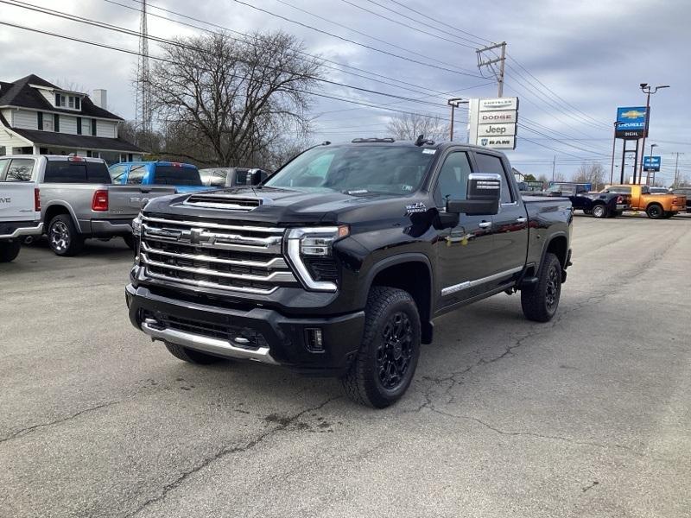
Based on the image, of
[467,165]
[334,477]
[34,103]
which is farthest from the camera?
[34,103]

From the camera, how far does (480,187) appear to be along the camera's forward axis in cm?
434

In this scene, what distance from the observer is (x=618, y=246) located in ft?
54.2

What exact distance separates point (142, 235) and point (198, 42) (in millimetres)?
35506

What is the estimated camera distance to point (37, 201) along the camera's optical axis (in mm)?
9625

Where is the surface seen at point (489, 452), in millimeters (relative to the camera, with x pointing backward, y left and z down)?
(-3502, -862, 1163)

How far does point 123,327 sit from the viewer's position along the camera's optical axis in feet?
20.1

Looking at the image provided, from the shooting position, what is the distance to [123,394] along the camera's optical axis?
4242mm

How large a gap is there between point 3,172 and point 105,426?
10014 mm

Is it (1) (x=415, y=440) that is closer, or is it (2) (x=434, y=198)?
(1) (x=415, y=440)

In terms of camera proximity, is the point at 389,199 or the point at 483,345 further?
the point at 483,345

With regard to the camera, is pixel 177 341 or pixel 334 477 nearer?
pixel 334 477

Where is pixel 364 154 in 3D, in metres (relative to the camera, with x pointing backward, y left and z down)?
(-5.17, -0.16, -0.92)

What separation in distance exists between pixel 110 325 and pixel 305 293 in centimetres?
352

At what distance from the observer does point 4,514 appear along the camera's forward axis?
9.01 feet

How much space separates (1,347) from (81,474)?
9.33 ft

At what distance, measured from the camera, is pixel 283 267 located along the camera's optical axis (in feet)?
11.6

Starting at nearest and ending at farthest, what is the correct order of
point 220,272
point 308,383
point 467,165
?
point 220,272, point 308,383, point 467,165

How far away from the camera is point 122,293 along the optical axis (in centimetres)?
784

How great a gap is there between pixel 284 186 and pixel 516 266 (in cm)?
261

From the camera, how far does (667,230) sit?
24.0 metres

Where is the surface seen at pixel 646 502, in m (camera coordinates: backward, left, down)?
(-3.01, -1.55, 1.25)

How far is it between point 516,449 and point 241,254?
6.81 feet
